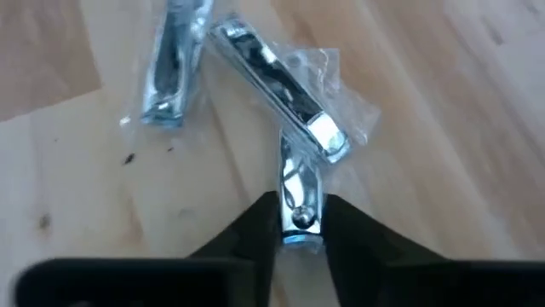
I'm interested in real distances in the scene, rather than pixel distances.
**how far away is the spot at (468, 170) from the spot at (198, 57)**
Close to 12.3 centimeters.

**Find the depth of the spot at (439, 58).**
Estimated at 12.5 centimeters.

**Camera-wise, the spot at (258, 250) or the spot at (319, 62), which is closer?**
It's the spot at (258, 250).

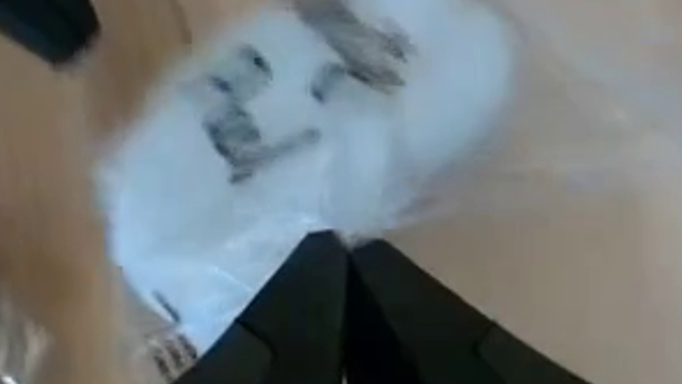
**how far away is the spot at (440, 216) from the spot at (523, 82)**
Close to 3.2 centimeters.

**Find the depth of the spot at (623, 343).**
Estimated at 14.0 centimeters.

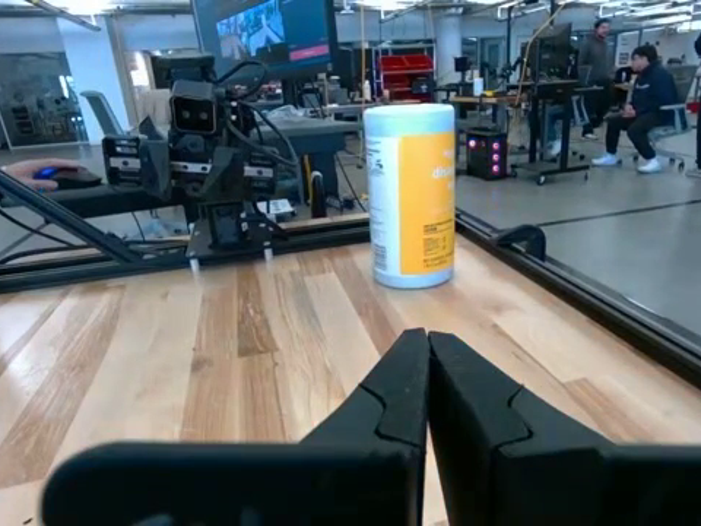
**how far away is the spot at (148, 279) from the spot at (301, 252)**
Close to 22.2 centimeters.

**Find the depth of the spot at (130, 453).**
Estimated at 3.7 centimeters.

